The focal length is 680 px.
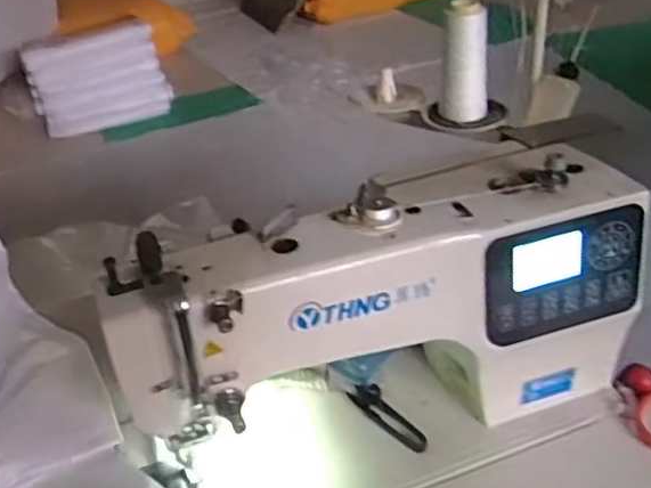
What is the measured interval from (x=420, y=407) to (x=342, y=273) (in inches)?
9.02

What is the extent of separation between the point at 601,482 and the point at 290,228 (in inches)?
13.97

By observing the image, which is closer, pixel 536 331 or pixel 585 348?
pixel 536 331

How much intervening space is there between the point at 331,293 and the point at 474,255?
12.3 centimetres

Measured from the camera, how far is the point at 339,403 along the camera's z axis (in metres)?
0.712

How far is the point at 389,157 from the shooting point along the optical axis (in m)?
1.975

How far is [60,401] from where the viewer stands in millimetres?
639

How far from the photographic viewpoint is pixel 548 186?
1.984 feet

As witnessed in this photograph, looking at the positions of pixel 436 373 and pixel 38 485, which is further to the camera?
pixel 436 373

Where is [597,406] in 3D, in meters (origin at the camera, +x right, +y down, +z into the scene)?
(0.263, 0.155, 0.724)

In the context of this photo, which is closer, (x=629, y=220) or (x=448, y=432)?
(x=629, y=220)

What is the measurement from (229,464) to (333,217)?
0.258m

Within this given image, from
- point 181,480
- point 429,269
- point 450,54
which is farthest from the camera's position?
point 450,54

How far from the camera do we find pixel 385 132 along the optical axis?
1957 mm

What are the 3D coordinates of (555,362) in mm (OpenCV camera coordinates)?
(223, 112, 716)

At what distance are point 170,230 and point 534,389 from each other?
1435 mm

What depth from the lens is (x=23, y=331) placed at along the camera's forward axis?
79.6cm

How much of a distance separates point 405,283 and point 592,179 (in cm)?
18.3

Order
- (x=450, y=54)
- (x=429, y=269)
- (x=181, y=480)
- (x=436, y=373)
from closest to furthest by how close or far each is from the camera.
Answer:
(x=429, y=269) → (x=181, y=480) → (x=436, y=373) → (x=450, y=54)

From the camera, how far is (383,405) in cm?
70.8

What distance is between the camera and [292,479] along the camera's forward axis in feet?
2.146

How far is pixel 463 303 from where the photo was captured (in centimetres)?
59.4

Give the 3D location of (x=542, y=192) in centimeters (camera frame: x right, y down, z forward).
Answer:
(18.3, -4.7, 60.8)
